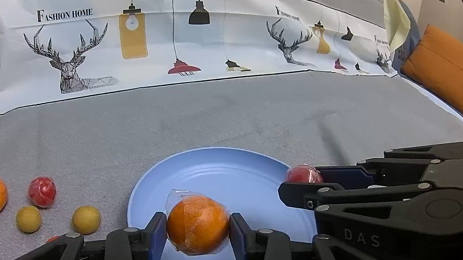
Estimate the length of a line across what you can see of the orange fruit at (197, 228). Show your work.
Real size: about 3.5 cm
Opposite edges: (197, 195), (197, 254)
Size in the image = 254 - 195 = 59 px
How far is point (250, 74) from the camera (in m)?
0.623
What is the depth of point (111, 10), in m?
0.517
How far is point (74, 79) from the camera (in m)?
0.504
